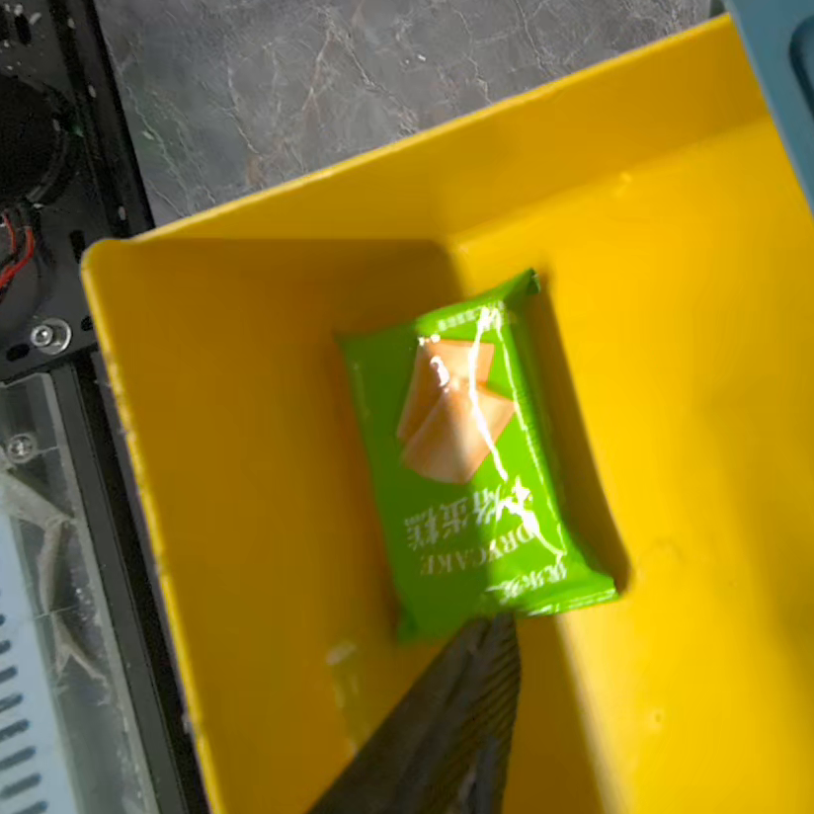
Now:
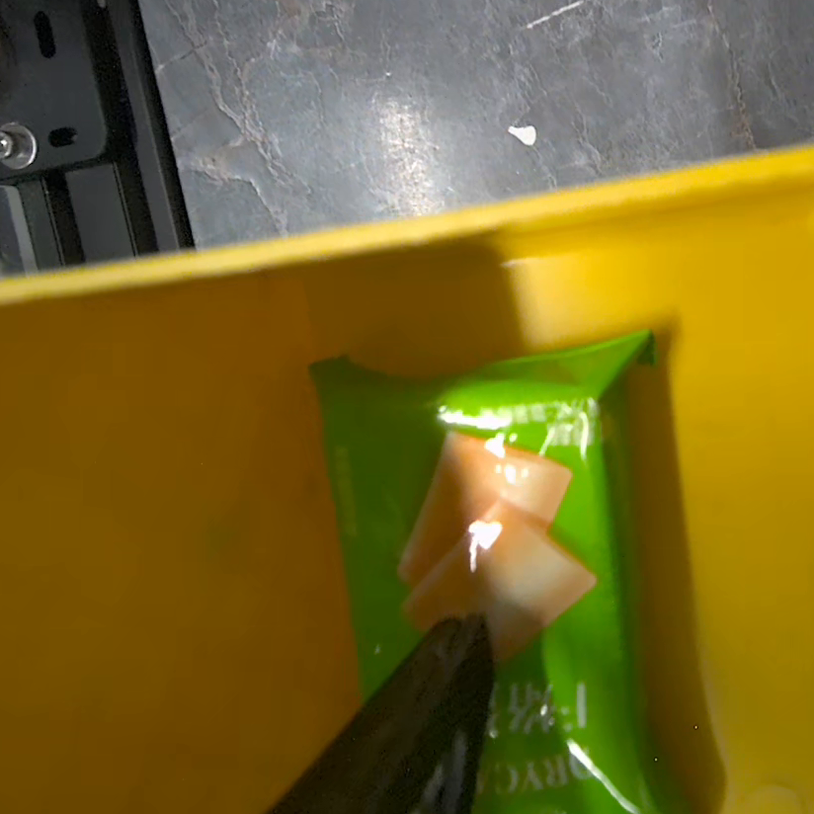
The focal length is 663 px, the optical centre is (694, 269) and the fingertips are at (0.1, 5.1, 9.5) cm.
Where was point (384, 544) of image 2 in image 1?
[386, 422]
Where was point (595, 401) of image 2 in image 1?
[502, 302]
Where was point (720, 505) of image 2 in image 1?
[592, 368]
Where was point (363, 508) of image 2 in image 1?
[370, 400]
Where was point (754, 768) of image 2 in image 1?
[644, 537]
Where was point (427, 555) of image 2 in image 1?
[414, 420]
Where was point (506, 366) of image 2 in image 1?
[450, 305]
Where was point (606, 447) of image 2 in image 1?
[512, 327]
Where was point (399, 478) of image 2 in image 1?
[392, 378]
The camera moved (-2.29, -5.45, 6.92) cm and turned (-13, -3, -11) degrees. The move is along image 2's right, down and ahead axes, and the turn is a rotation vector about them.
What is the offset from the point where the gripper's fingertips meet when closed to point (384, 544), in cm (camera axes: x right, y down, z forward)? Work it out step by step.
Match in image 1: (386, 422)
Lens distortion: small
Without the rotation = (386, 422) rotated by (13, 3, 11) degrees = (423, 213)
Disparity in y = 213 - 544 = -331 px
Pixels from centre = 213 - 269 = -56 px
Depth = (focal length * move down - pixels from centre * move ahead) / disparity = (663 * (-5.45) - (-56) * 6.92) / (-331) = (-3613.35 - (-387.52)) / (-331) = -3225.83 / (-331) = 9.7 cm
Right of the camera ≈ -4.6 cm
Down from the camera ≈ 3.8 cm
From the fingertips = (right, down, depth) - fingertips = (-4.6, 3.8, 9.7) - (0.1, 5.1, 9.5) = (-4.7, -1.3, 0.2) cm
Between the fingers? maybe
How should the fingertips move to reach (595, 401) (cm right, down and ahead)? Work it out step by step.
Match in image 1: (502, 302)
Lens distortion: small
Without the rotation = (502, 302) rotated by (13, 3, 11) degrees = (547, 117)
Disparity in y = 117 - 401 = -284 px
Pixels from centre = 117 - 269 = -152 px
Depth = (focal length * move down - pixels from centre * move ahead) / disparity = (663 * (-5.45) - (-152) * 6.92) / (-284) = (-3613.35 - (-1051.84)) / (-284) = -2561.51 / (-284) = 9.0 cm
Right of the camera = (x - centre x) * depth / focal length = (595 - 694) * 9.0 / 663 = -1.3 cm
Down from the camera = (y - centre y) * depth / focal length = (401 - 269) * 9.0 / 663 = 1.8 cm
From the fingertips = (right, down, depth) - fingertips = (-1.3, 1.8, 9.0) - (0.1, 5.1, 9.5) = (-1.4, -3.3, -0.5) cm
Between the fingers? no
